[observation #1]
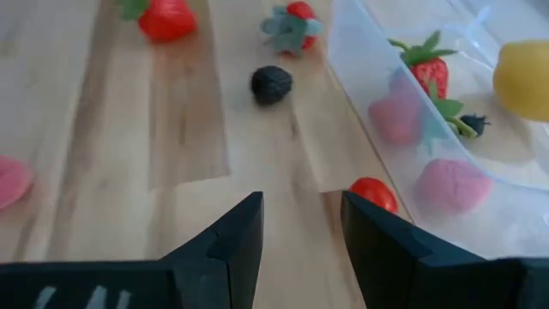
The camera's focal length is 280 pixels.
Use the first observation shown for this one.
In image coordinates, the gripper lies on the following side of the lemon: left.
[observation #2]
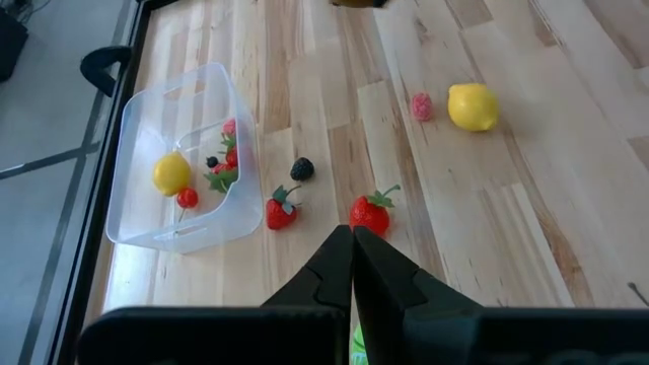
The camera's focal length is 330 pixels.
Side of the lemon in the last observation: right.
